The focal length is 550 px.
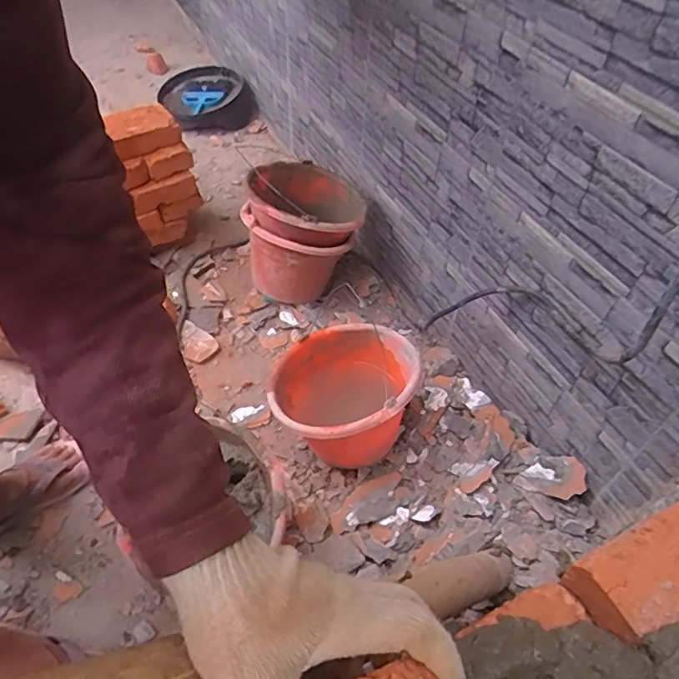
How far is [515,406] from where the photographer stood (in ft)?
3.225

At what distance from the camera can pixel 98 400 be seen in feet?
0.946

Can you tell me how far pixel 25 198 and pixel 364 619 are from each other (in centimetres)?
27.7

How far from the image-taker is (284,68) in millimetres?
1443

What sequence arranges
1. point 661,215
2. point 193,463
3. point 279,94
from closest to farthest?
point 193,463, point 661,215, point 279,94

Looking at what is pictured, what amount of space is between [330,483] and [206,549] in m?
0.697

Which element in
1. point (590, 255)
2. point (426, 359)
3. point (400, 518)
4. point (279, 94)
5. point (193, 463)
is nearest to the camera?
point (193, 463)

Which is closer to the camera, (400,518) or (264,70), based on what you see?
(400,518)

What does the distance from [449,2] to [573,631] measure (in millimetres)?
809

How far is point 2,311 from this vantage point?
30.0cm

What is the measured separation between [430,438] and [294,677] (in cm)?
75.1

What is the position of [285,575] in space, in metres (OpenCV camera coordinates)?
(-0.029, 0.125, 0.293)

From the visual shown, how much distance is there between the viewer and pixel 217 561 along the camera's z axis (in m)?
0.281

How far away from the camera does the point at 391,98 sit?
1029 millimetres

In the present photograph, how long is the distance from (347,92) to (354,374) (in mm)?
629

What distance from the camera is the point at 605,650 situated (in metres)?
0.369

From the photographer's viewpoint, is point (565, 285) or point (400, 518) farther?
point (400, 518)

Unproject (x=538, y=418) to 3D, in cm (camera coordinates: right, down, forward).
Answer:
(33.7, 13.4, 93.4)

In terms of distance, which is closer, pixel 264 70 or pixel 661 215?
pixel 661 215

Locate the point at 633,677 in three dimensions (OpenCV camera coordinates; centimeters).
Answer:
(18.9, 21.7, 35.4)

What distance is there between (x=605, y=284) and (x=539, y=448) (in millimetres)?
349

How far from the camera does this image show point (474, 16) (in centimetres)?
76.7

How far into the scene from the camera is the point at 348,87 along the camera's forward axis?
3.830ft
